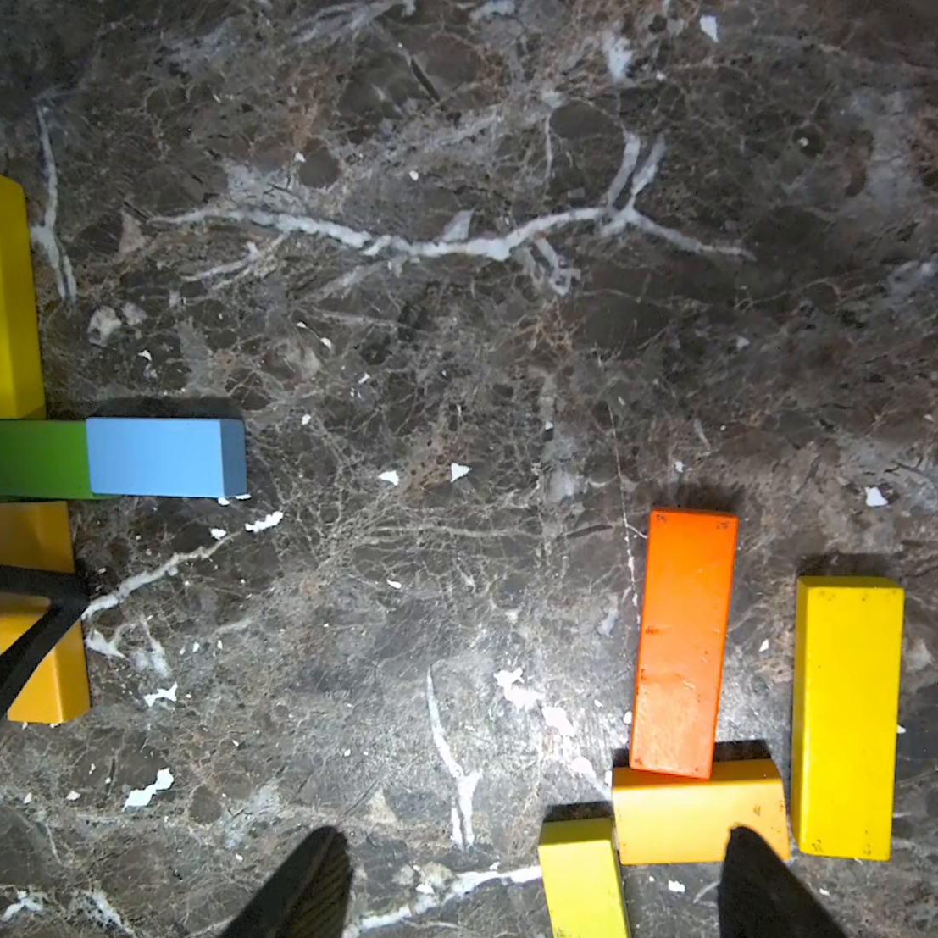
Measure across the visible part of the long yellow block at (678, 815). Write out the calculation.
Physical span: about 6.0 cm
Edge pixels: (615, 819), (785, 809)
Span in pixels = sqrt((785 - 615)^2 + (819 - 809)^2) = 170 px
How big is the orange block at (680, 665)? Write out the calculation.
Physical span: about 8.9 cm
Edge pixels: (671, 773), (695, 511)
Span in pixels = sqrt((695 - 671)^2 + (773 - 511)^2) = 263 px
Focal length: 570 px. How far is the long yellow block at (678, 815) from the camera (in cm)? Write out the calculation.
Distance = focal length * physical span / span in pixels = 570 * 6.0 / 170 = 20.1 cm
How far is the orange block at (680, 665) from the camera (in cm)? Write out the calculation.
Distance = focal length * physical span / span in pixels = 570 * 8.9 / 263 = 19.3 cm
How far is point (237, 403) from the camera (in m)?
0.233
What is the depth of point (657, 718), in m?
0.205
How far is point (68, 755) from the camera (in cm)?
26.7
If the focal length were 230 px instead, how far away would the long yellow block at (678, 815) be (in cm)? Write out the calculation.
Distance = focal length * physical span / span in pixels = 230 * 6.0 / 170 = 8.1 cm
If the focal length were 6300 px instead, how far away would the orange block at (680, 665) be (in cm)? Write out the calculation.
Distance = focal length * physical span / span in pixels = 6300 * 8.9 / 263 = 213.2 cm
